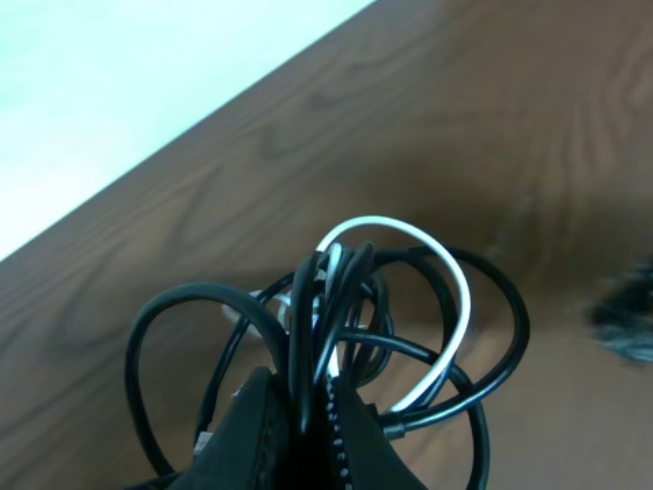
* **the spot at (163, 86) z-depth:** 0.393 m
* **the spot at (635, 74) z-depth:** 0.507 m
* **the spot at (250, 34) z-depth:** 0.453 m
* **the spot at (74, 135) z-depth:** 0.343 m
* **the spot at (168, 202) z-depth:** 0.381 m
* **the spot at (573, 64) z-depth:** 0.519 m
